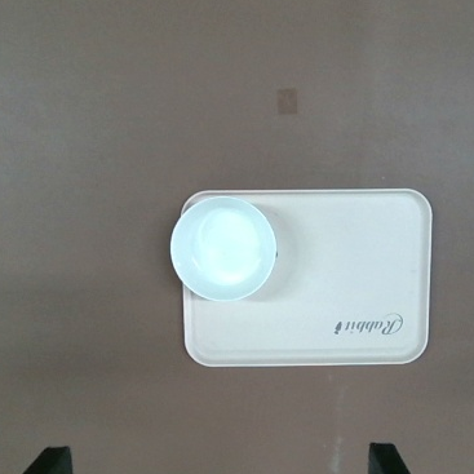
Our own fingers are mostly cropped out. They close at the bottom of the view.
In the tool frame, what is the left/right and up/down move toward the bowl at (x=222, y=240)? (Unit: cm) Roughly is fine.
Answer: 3 cm left / 5 cm up
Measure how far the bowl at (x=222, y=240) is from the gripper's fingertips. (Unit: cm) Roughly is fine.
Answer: around 45 cm
